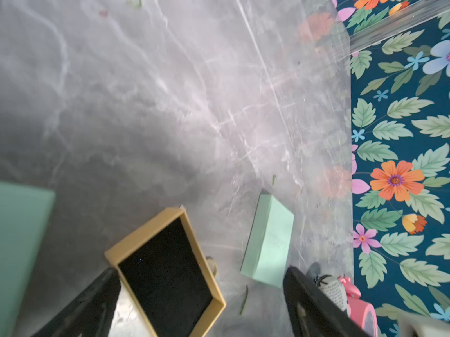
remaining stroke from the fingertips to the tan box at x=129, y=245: 18mm
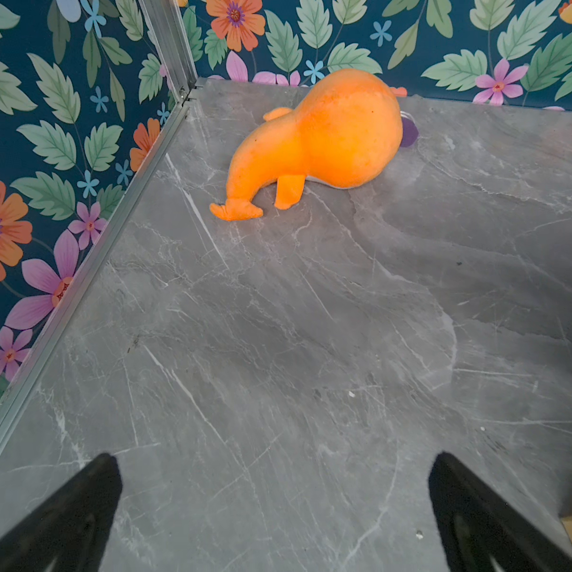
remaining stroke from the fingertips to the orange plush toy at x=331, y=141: 291mm
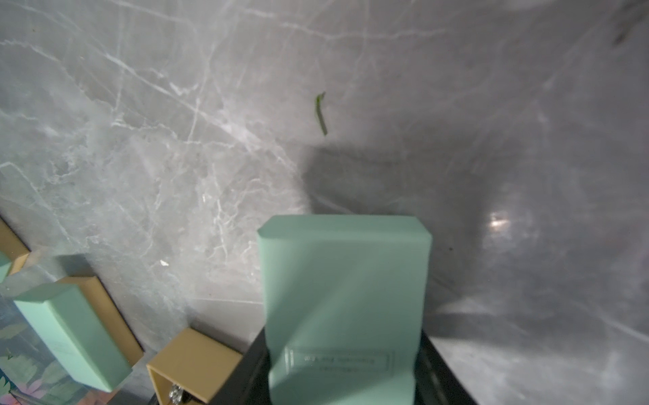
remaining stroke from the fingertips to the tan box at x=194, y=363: 17mm
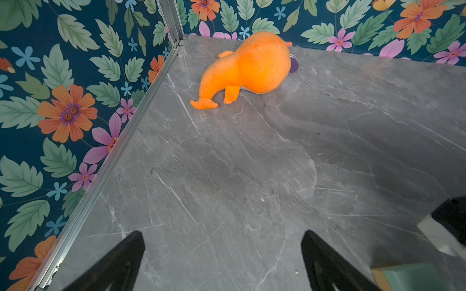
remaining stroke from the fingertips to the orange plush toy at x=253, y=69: 287mm
